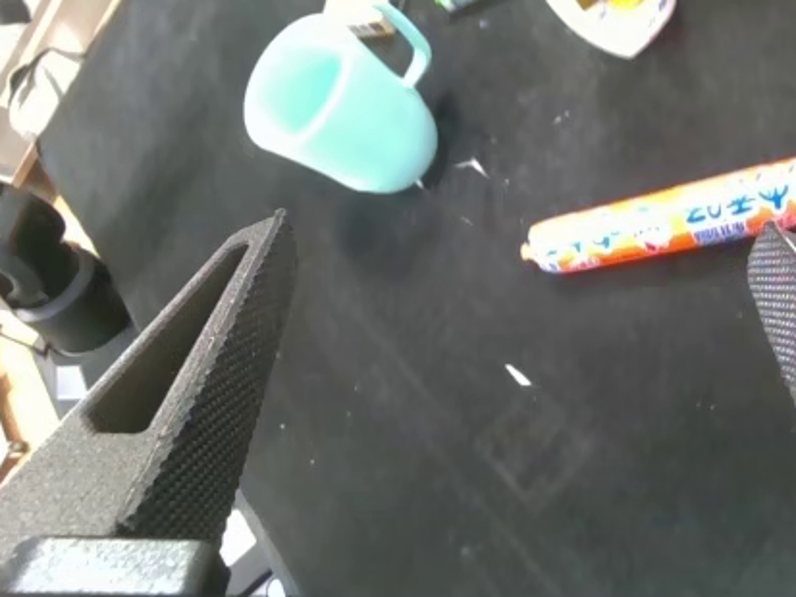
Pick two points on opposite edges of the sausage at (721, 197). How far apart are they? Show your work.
Actual span ≈ 2.9 cm
Endpoints: (716, 175), (731, 239)
Span in the image = sqrt((731 - 716)^2 + (239 - 175)^2) = 66 px
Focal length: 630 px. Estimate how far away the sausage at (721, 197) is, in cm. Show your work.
Depth = focal length * actual span / span in the image = 630 * 2.9 / 66 = 27.7 cm
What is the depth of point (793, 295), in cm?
11.0
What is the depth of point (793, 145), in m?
0.288
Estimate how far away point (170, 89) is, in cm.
61.0
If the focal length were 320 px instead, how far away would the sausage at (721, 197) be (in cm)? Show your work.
Depth = focal length * actual span / span in the image = 320 * 2.9 / 66 = 14.1 cm
